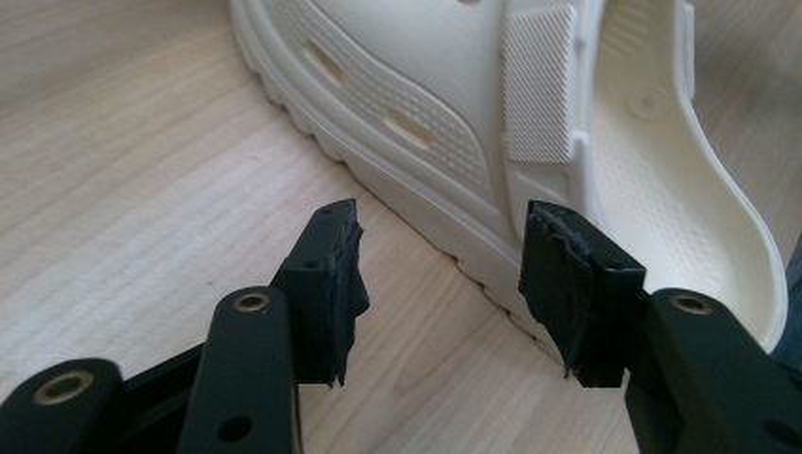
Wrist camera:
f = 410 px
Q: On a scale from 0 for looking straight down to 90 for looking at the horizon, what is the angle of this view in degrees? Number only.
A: 25
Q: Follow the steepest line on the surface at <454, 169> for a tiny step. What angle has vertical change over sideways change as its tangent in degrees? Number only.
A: 73
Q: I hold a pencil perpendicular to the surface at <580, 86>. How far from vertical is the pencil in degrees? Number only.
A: 30
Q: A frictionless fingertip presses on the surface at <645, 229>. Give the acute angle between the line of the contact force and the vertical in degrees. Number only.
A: 46
